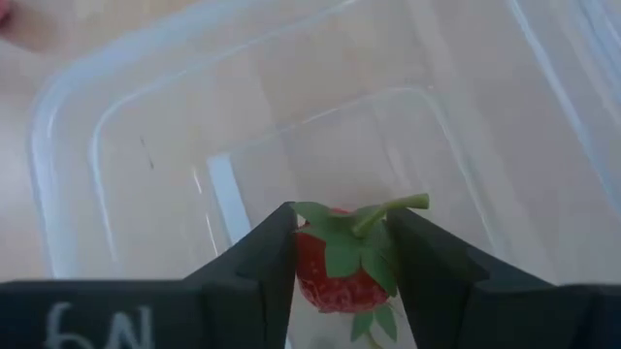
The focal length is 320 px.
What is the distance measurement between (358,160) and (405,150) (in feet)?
0.07

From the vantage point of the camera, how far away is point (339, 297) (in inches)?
3.77

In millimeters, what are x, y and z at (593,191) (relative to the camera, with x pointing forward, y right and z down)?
(132, 121, 7)

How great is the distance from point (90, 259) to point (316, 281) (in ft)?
0.46

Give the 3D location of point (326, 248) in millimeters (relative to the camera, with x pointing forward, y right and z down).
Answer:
(95, 5, 22)

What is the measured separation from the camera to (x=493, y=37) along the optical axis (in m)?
0.15

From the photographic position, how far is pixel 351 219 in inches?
3.97

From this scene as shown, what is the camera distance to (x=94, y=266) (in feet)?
0.55

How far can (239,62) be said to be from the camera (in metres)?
0.17

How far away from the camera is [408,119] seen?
0.484 feet

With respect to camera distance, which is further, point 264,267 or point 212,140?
point 212,140

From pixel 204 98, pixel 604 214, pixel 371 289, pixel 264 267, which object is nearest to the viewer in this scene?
pixel 264 267

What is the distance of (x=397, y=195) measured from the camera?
0.14 m

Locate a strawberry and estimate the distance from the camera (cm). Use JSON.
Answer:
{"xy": [335, 271], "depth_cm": 9.4}

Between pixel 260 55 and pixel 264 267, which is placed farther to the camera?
pixel 260 55

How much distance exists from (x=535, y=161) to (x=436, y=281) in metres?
0.10

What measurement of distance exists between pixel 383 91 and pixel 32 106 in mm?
204

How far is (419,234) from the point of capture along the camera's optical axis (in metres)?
0.09
